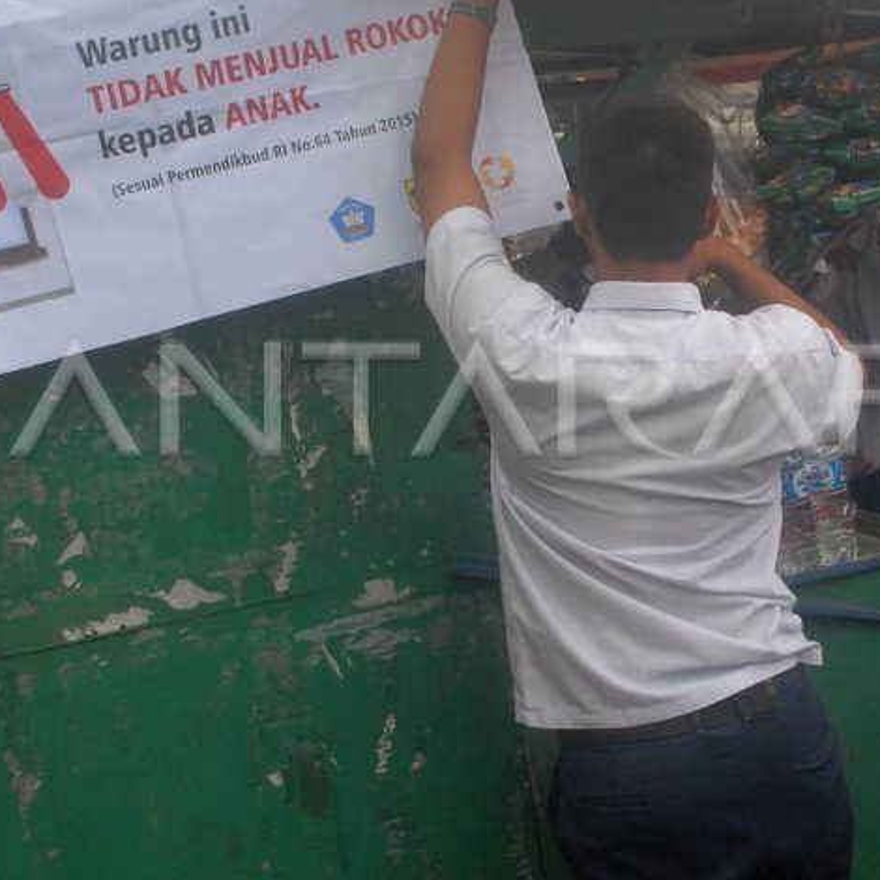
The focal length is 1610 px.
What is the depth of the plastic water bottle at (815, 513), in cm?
336.5
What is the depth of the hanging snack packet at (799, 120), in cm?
354.1
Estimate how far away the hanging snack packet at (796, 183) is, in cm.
355.3
